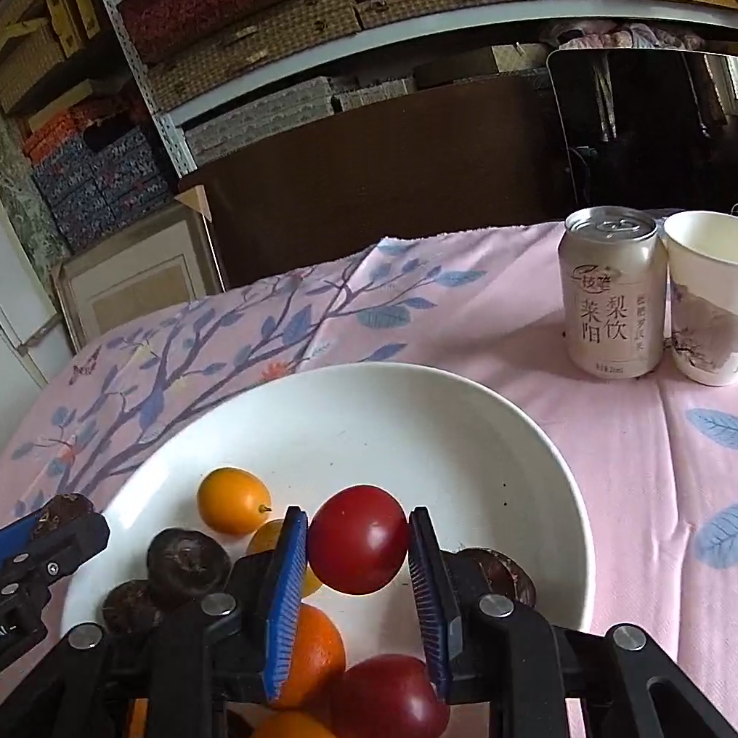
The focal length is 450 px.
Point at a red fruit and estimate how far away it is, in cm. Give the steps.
Pixel: (359, 538)
Opposite edges: (351, 594), (365, 484)
Apparent size = sqrt((365 - 351)^2 + (594 - 484)^2) = 111 px
Actual size ≈ 3.1 cm
Depth = focal length * actual size / apparent size = 450 * 3.1 / 111 = 12.6 cm
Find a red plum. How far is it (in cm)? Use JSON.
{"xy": [392, 705], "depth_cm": 11.4}
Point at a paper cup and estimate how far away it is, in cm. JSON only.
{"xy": [719, 295], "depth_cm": 16.3}
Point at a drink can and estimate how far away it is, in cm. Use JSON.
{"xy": [614, 295], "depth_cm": 20.0}
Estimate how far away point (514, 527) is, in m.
0.182
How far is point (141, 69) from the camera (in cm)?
78.5
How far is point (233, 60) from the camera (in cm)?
76.8
